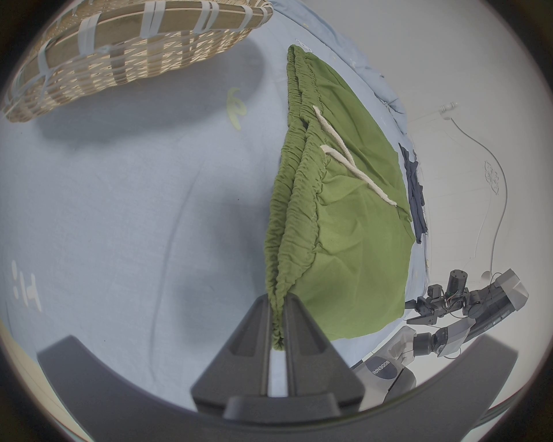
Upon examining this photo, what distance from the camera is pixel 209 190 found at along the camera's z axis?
0.096m

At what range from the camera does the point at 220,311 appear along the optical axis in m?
0.090

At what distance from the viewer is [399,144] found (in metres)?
0.535

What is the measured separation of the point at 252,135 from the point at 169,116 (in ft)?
0.229

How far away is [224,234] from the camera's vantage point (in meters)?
0.098

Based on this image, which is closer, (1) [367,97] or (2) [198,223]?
(2) [198,223]

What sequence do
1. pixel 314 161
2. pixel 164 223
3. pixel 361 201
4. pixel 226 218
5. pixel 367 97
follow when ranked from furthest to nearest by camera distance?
pixel 367 97 → pixel 361 201 → pixel 314 161 → pixel 226 218 → pixel 164 223

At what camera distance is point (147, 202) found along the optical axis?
7.3cm

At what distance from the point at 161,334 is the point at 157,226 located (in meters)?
0.071

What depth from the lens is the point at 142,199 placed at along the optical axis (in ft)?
0.235

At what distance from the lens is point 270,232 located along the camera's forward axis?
0.347 ft

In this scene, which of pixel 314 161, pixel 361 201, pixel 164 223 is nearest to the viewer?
pixel 164 223

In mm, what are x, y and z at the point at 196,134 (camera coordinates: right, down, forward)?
(-60, -64, 92)

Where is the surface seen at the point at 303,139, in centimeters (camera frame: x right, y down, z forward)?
(2.6, -8.0, 13.3)

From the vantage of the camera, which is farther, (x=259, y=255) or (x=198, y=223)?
(x=259, y=255)

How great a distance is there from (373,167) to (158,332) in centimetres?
32.0

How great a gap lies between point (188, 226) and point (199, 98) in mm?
107

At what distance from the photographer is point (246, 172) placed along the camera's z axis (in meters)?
0.112

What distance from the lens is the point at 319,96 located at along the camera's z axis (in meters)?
0.159

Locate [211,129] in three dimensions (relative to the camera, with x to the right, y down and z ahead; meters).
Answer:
(-0.051, -0.071, 0.099)

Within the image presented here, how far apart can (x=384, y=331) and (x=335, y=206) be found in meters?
0.343

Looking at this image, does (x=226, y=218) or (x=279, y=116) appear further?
(x=279, y=116)

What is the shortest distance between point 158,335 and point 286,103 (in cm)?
24.3
